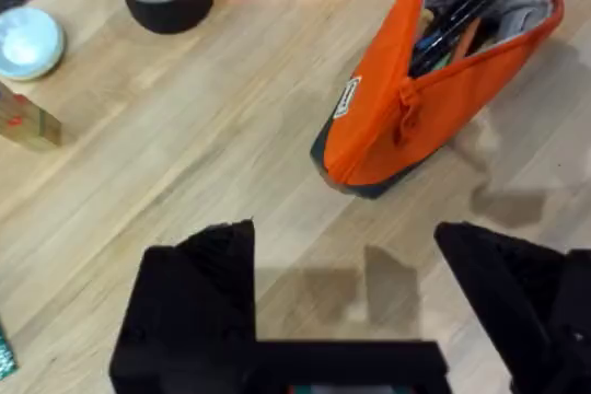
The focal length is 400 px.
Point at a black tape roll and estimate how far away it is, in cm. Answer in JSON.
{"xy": [166, 16], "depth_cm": 39.3}
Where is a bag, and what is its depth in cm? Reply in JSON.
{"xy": [401, 114], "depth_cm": 29.4}
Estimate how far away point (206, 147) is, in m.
0.39
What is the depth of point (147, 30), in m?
0.42
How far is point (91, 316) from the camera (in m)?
0.36
